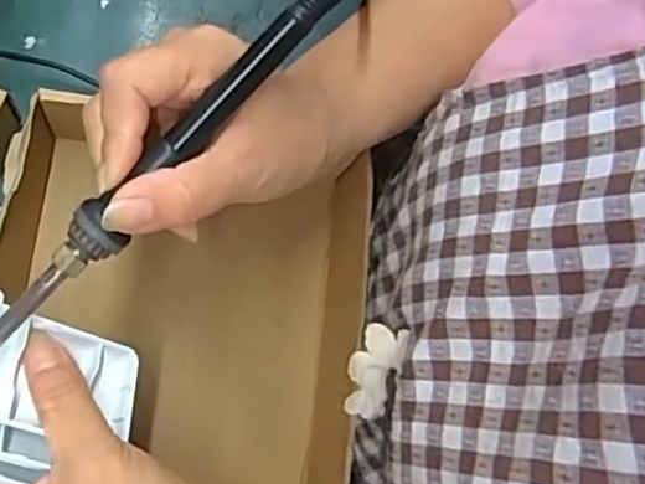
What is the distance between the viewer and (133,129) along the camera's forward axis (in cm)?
26.8

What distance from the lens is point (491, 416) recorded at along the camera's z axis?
28.8 centimetres

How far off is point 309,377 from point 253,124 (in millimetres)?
186

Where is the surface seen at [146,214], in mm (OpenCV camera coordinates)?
(-63, -10, 267)

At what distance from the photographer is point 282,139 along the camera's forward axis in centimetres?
30.4

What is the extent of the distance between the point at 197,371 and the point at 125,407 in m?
0.104

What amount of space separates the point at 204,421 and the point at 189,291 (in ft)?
0.230

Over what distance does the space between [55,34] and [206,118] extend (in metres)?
0.213

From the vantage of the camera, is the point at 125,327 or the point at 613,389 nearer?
the point at 613,389

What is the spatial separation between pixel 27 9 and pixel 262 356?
25.2 cm

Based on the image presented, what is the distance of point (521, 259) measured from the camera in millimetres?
286

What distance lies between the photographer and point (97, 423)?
286 millimetres

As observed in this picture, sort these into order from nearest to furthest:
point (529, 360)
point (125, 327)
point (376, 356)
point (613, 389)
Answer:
point (613, 389) → point (529, 360) → point (376, 356) → point (125, 327)

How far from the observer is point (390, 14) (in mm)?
378

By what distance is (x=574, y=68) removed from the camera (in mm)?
289

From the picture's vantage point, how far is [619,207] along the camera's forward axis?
0.265m

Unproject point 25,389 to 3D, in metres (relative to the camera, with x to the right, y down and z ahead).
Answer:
(-0.119, 0.060, 0.296)

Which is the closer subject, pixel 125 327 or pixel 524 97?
pixel 524 97

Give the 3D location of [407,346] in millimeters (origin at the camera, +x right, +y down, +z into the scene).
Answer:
(31, 41, 327)

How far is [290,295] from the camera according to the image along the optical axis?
43.5 cm

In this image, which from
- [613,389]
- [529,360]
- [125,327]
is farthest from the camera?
[125,327]

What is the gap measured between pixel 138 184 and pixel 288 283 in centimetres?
18.0

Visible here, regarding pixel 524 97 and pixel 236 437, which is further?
pixel 236 437
